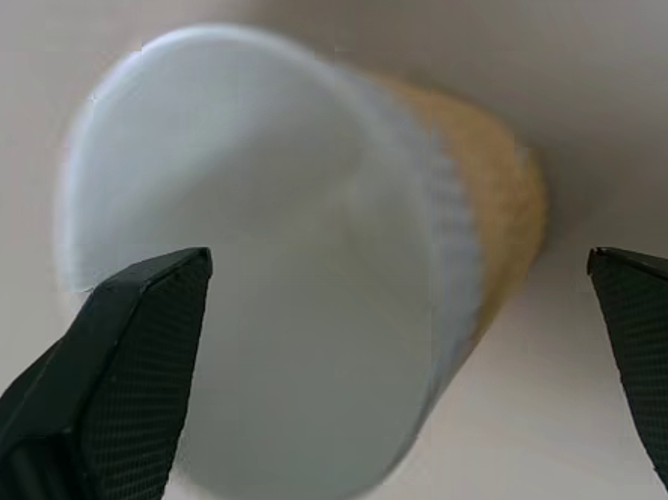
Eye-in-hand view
Operator: Give the depth of the spot at pixel 172,362 relative to the camera.
Robot: 8.4 centimeters
Operator: Less than 5.4 centimeters between the lens and the spot at pixel 649,258? Answer yes or no.
Robot: No
Operator: Could you estimate how far the spot at pixel 113,347 is from the camera?
Robot: 6.6 centimeters
Operator: For this image, determine the depth of the spot at pixel 65,387.
Robot: 6.2 centimeters
Operator: Let me know the depth of the spot at pixel 80,2.
Robot: 23.2 centimeters
